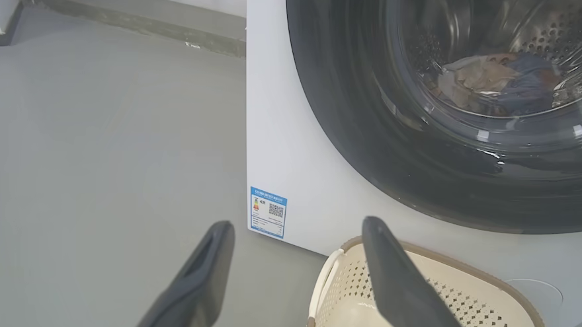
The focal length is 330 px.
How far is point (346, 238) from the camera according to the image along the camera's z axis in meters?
0.519

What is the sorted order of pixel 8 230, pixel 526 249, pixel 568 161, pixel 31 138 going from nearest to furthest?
1. pixel 568 161
2. pixel 526 249
3. pixel 8 230
4. pixel 31 138

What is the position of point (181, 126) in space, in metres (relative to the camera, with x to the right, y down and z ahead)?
(-0.286, -0.097, 0.856)

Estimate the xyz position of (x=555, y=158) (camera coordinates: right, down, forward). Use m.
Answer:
(0.283, -0.006, 0.326)

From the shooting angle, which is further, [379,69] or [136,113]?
[136,113]

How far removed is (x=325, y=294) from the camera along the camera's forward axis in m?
0.397

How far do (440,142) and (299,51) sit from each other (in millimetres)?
183

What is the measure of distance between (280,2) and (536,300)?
1.778ft

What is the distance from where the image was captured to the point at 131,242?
1.884 ft

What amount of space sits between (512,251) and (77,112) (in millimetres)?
1000

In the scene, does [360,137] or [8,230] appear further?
[8,230]

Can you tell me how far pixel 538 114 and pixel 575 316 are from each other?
0.324m

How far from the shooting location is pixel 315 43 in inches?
12.42

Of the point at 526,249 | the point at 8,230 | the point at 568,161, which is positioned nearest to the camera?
the point at 568,161

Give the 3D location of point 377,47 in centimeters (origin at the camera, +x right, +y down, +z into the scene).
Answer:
(9.1, -12.1, 33.3)

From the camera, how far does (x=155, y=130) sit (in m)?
0.829

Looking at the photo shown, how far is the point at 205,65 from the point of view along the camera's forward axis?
3.723ft

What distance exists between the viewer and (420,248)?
44.4 cm

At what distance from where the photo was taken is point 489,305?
1.411 ft

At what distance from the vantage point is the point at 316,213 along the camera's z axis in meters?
0.509

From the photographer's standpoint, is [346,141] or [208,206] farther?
[208,206]

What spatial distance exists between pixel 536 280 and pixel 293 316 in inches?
14.05

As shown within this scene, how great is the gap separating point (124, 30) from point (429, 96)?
50.56 inches
